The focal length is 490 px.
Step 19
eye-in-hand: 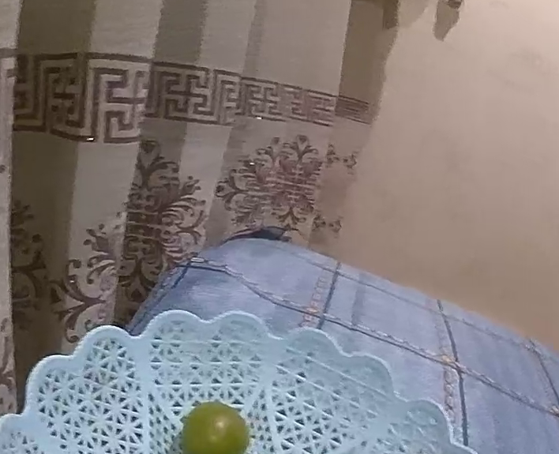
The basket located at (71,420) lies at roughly 19.2 centimetres from the camera.
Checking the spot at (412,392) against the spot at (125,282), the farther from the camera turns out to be the spot at (125,282).
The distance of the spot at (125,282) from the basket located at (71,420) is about 24.5 centimetres.
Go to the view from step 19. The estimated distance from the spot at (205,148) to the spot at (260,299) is 14.1 centimetres.
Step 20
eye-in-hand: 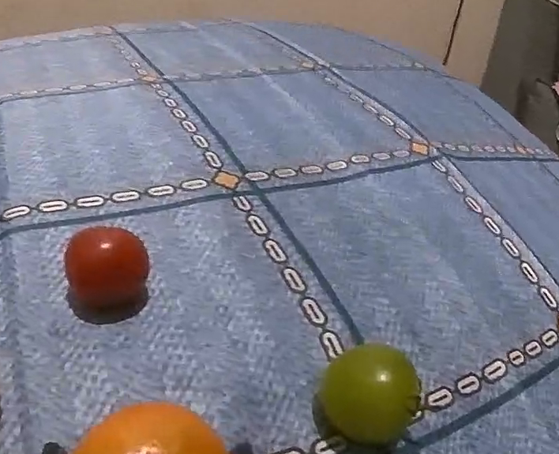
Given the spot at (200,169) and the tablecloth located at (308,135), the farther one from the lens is the tablecloth located at (308,135).
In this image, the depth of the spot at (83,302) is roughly 15.2 centimetres.
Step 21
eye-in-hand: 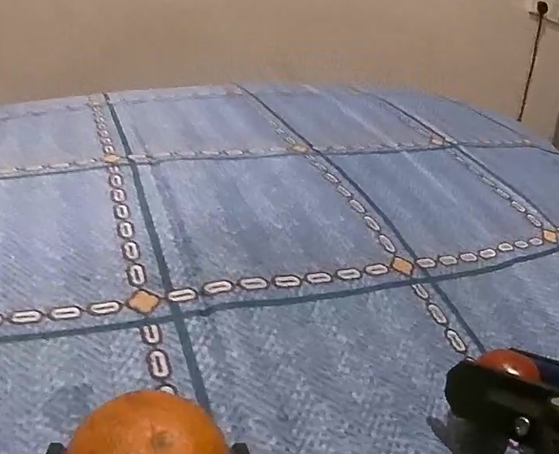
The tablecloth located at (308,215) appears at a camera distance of 26.1 centimetres.
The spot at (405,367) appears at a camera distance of 18.3 centimetres.
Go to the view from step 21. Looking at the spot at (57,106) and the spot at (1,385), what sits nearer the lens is the spot at (1,385).
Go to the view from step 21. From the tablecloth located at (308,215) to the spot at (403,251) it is 5.4 centimetres.
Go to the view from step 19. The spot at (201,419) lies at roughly 22.0 centimetres from the camera.
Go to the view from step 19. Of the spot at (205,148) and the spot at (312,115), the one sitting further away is the spot at (312,115).
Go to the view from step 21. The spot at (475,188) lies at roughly 32.4 centimetres from the camera.
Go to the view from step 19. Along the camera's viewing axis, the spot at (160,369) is 24.3 centimetres out.
